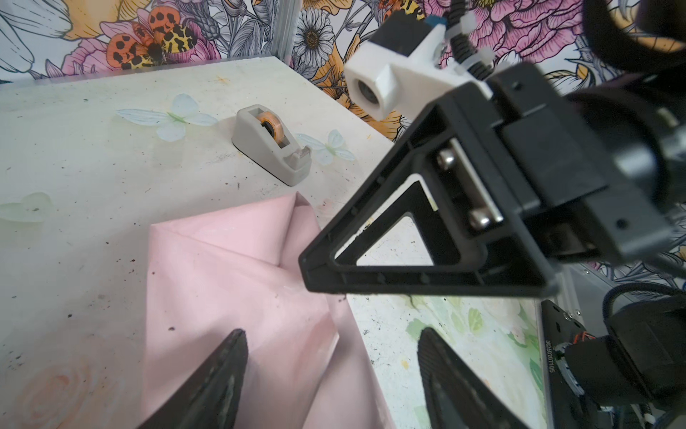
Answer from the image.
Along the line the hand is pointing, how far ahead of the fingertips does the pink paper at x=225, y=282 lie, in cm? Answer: 2.1 cm ahead.
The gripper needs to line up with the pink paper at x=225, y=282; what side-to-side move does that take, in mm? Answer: Just about 47 mm left.
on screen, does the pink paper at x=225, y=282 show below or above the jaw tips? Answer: The pink paper at x=225, y=282 appears above the jaw tips in the photo.
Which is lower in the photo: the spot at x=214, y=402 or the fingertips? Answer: In the photo, the spot at x=214, y=402 appears lower than the fingertips.
